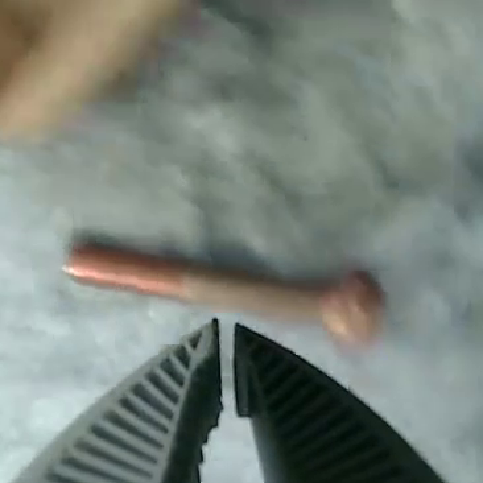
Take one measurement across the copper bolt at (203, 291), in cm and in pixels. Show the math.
True span: about 7.5 cm
Edges: (76, 279), (381, 310)
Apparent span = sqrt((381 - 76)^2 + (310 - 279)^2) = 307 px
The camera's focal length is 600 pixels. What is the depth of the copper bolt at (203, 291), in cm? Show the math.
Depth = focal length * true span / apparent span = 600 * 7.5 / 307 = 14.7 cm
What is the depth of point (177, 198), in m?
0.140
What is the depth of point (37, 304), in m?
0.151
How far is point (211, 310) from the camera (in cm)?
15.2
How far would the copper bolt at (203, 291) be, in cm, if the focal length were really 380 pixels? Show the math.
Depth = focal length * true span / apparent span = 380 * 7.5 / 307 = 9.3 cm
